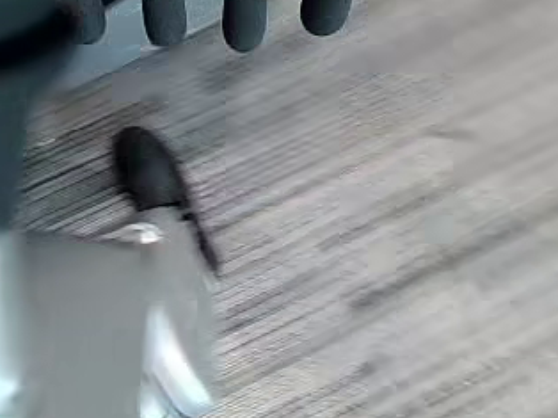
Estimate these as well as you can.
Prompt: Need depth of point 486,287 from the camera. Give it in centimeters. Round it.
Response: approx. 66 cm

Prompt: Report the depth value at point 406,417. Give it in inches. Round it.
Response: approx. 25 in

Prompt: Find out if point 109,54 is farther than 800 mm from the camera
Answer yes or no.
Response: no

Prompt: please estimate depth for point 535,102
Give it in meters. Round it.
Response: approx. 0.68 m

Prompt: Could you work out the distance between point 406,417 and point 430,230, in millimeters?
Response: approx. 203 mm

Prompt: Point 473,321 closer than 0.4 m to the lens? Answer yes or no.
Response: no

